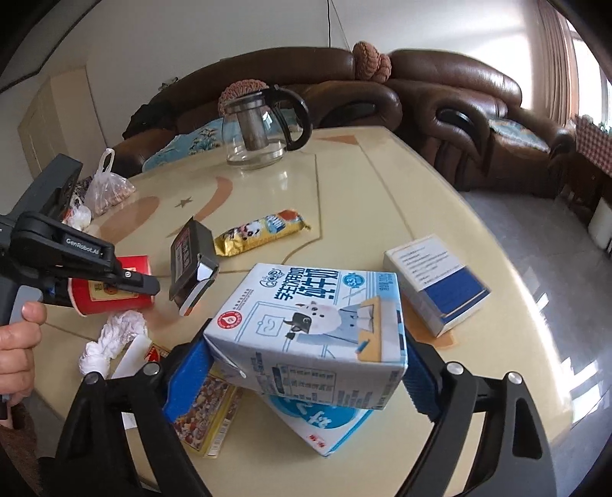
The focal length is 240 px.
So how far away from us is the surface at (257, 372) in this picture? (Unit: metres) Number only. 0.09
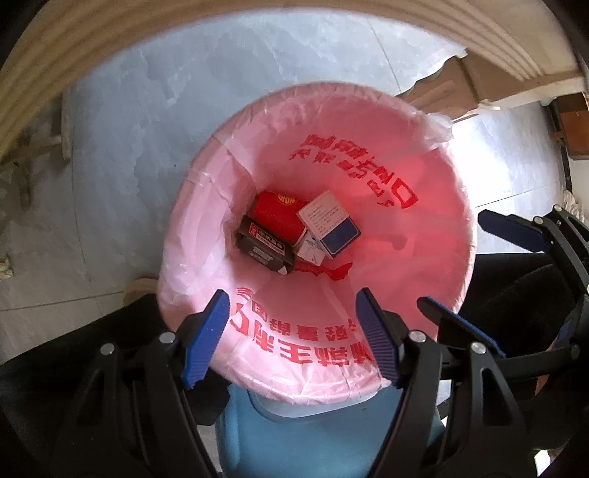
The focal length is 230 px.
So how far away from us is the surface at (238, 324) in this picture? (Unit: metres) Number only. 0.18
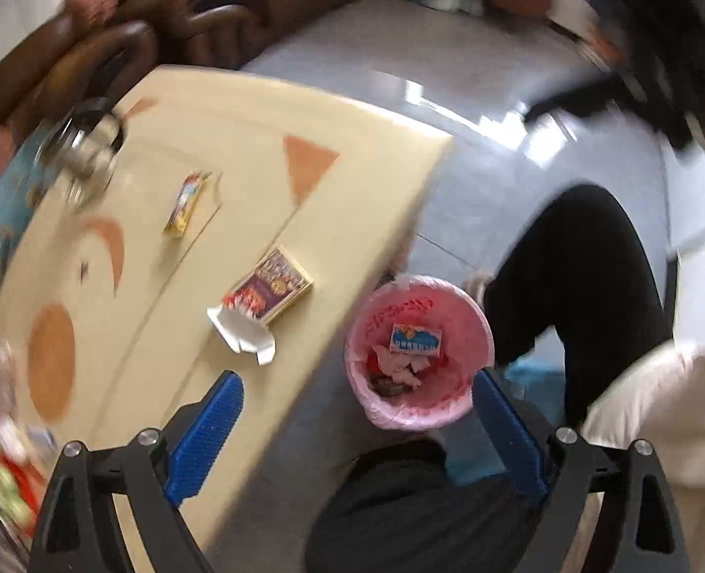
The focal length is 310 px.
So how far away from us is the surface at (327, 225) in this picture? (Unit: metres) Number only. 0.36
